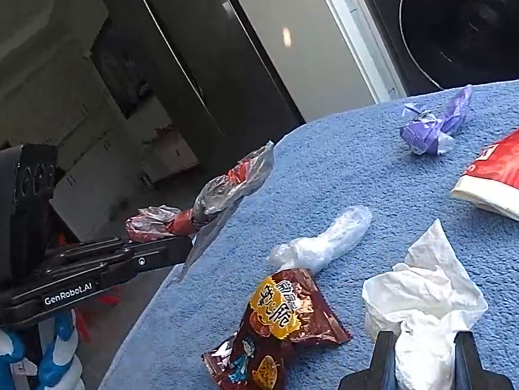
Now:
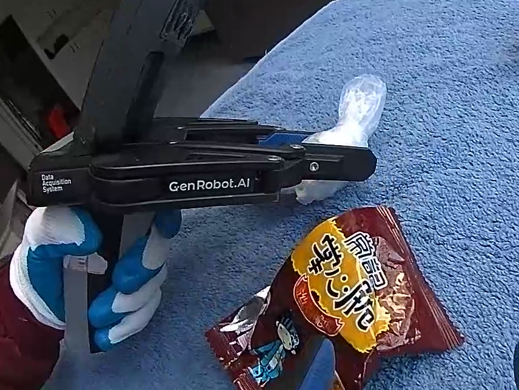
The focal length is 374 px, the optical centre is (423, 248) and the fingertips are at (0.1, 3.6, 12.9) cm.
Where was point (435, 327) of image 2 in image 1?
[331, 329]
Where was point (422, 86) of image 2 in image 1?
[338, 193]
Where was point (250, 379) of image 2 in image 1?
[229, 382]
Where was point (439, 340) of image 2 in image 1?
[333, 336]
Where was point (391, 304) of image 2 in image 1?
[302, 316]
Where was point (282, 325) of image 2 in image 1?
[245, 342]
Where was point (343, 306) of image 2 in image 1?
[272, 318]
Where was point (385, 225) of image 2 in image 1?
[301, 276]
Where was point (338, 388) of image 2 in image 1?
[270, 364]
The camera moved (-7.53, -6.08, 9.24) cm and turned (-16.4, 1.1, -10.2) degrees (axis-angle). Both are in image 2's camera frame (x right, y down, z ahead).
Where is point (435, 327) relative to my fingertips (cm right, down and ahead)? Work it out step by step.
In image 1: (331, 329)
Lens distortion: small
Without the rotation = (331, 329) rotated by (16.4, -1.1, 10.2) degrees = (321, 203)
Shift in y = 203 − 327 = -124 px
Pixels from centre = 203 − 248 = -45 px
Depth = (focal length × move down − pixels from centre × move ahead) ÷ shift = (374 × (-6.08) − (-45) × 9.24) ÷ (-124) = (-2273.92 − (-415.8)) ÷ (-124) = -1858.12 ÷ (-124) = 15.0 cm
Right of the camera = (x − centre x) × depth ÷ focal length = (435 − 423) × 15.0 ÷ 374 = 0.5 cm
Down from the camera = (y − centre y) × depth ÷ focal length = (327 − 248) × 15.0 ÷ 374 = 3.2 cm
From the fingertips = (right, down, depth) − fingertips = (0.5, 3.2, 15.0) − (0.1, 3.6, 12.9) = (0.4, -0.4, 2.1) cm
Is that point where the fingertips would close? no
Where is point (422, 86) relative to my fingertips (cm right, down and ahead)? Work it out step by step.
In image 1: (338, 193)
Lens distortion: significant, but it mostly cancels in the depth
Without the rotation = (338, 193) rotated by (16.4, -1.1, 10.2) degrees = (344, 58)
Shift in x = 344 − 422 = -78 px
Pixels from centre = 344 − 423 = -79 px
Depth = (focal length × move right − pixels from centre × move ahead) ÷ shift = (374 × (-7.53) − (-79) × 9.24) ÷ (-78) = (-2816.22 − (-729.96)) ÷ (-78) = -2086.26 ÷ (-78) = 26.7 cm
Right of the camera ≈ -0.1 cm
Down from the camera ≈ -12.4 cm
From the fingertips = (right, down, depth) − fingertips = (-0.1, -12.4, 26.7) − (0.1, 3.6, 12.9) = (-0.2, -16.0, 13.8) cm
Is that point where the fingertips would close? no
